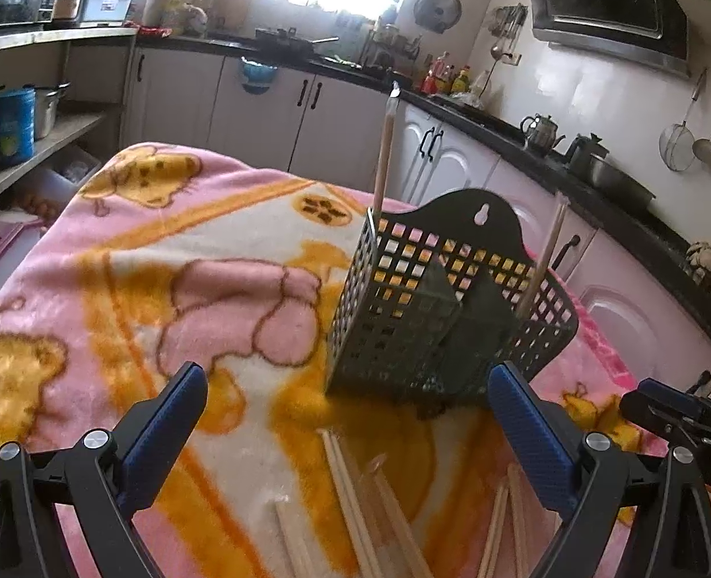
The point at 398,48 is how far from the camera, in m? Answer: That's 1.690 m.
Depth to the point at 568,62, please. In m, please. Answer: Estimated at 1.138 m.
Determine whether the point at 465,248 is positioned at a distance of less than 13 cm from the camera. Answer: Nope
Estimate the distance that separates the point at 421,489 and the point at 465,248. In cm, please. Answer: Roughly 18.8 cm in a straight line.
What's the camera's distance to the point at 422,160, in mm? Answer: Maybe 1277 mm.
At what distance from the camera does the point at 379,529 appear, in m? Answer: Depth: 0.182 m.
